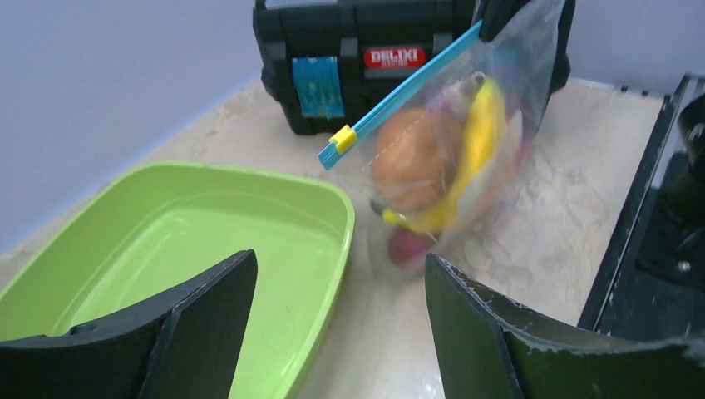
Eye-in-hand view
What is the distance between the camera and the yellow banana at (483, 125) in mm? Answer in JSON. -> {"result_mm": 260}
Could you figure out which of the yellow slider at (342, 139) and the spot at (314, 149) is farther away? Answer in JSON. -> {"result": "spot at (314, 149)"}
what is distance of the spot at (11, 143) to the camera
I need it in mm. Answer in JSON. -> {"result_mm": 518}
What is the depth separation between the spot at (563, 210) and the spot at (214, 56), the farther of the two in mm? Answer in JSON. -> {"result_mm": 278}
